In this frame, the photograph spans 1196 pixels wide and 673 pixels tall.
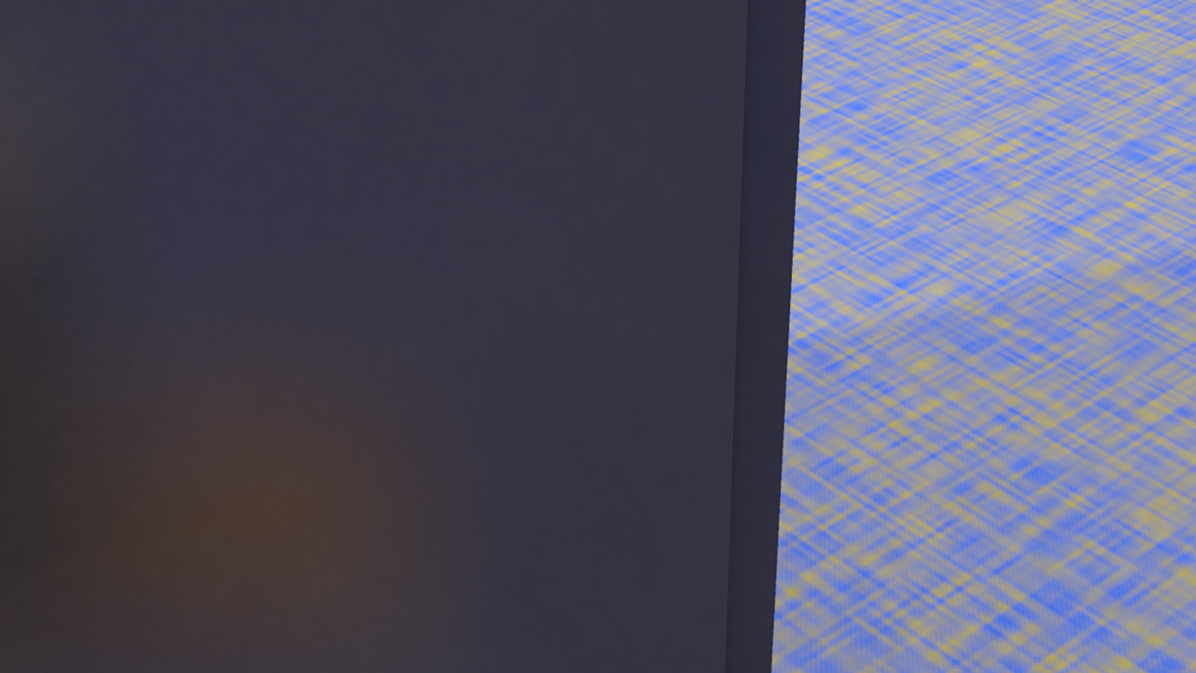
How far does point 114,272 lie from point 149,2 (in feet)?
0.132

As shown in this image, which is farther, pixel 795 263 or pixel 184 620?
pixel 795 263

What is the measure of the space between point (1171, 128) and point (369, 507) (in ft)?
2.936

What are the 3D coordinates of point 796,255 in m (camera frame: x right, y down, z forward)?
(0.098, -0.040, 0.992)

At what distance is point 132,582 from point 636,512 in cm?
7.6

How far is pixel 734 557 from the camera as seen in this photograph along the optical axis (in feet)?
0.995

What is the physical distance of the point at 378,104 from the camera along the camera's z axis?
248mm

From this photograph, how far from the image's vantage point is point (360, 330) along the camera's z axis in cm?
26.7

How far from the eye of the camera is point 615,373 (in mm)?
268

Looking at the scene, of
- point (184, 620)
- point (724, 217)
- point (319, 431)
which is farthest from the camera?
point (184, 620)

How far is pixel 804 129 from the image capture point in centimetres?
110.1

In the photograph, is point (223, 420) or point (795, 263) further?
point (795, 263)

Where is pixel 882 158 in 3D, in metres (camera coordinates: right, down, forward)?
(0.153, -0.096, 1.073)

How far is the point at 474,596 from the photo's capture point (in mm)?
292

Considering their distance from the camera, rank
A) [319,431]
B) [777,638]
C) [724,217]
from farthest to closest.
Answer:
[777,638] > [319,431] > [724,217]

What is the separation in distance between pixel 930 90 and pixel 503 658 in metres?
0.884

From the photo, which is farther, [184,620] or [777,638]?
[777,638]

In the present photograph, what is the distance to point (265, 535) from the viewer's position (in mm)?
288

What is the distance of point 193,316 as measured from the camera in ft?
0.878

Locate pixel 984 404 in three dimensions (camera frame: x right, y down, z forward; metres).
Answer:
(0.171, 0.030, 0.886)

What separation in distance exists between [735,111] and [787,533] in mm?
582

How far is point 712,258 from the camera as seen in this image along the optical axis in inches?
10.11

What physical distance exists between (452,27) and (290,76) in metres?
0.022
